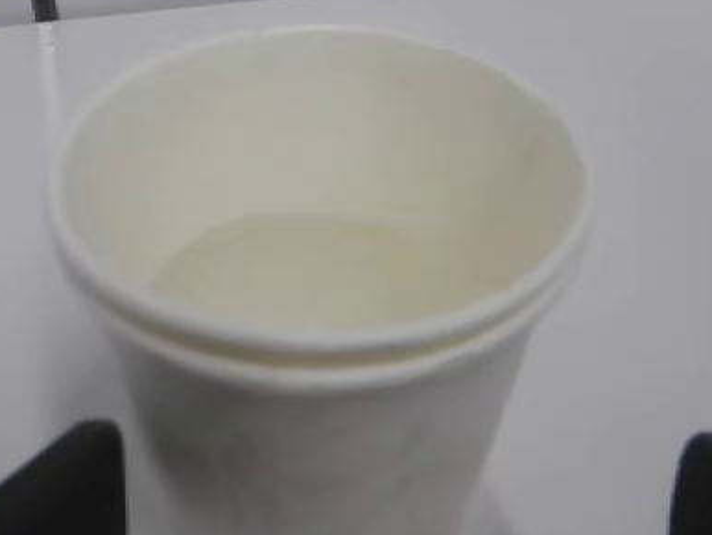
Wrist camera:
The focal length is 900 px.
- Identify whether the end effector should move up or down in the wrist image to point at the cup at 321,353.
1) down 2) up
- 2
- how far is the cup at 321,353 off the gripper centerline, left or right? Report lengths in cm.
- 0.9 centimetres left
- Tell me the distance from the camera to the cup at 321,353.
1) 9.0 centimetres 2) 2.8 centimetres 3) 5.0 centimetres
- 1
